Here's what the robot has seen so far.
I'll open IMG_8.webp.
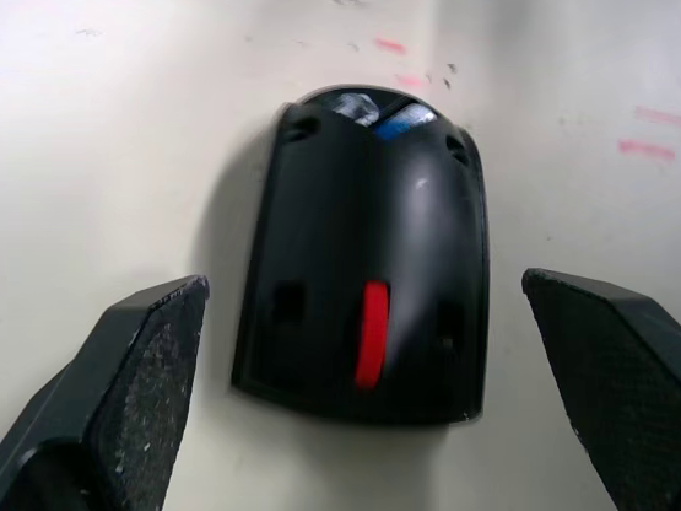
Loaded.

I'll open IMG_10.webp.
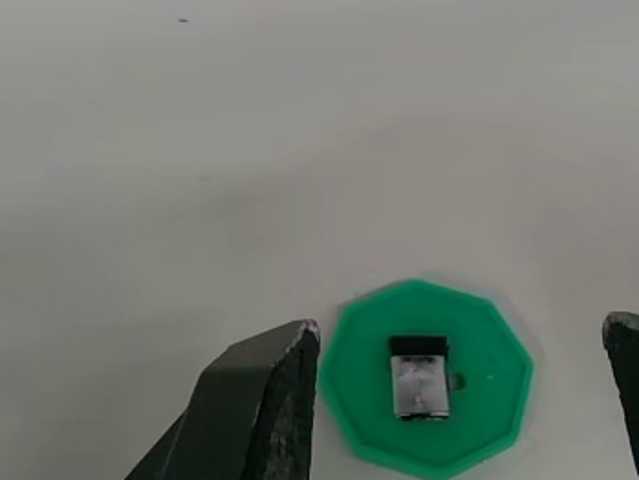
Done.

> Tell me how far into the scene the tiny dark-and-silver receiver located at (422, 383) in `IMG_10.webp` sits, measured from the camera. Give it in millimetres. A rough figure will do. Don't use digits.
one hundred fifty-seven millimetres
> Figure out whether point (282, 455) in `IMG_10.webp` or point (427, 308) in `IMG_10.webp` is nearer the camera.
point (282, 455) in `IMG_10.webp`
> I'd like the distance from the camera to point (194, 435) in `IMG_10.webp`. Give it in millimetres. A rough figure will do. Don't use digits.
sixty-eight millimetres
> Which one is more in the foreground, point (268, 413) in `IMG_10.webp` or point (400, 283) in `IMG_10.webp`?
point (268, 413) in `IMG_10.webp`
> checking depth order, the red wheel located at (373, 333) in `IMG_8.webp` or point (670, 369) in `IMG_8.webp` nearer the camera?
point (670, 369) in `IMG_8.webp`
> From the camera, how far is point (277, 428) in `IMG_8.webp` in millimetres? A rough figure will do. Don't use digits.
one hundred eighteen millimetres
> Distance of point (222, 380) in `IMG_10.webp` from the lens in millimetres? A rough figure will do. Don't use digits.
seventy-four millimetres
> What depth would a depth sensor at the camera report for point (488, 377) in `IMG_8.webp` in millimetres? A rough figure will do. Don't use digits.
one hundred thirty-one millimetres
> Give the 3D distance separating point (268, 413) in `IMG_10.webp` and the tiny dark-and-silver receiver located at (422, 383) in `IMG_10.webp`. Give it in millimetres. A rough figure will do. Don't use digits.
ninety-one millimetres
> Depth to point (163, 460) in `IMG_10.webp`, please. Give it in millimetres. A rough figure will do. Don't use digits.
sixty-nine millimetres
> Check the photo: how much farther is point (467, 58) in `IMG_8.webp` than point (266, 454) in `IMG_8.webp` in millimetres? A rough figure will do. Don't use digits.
eighty-three millimetres
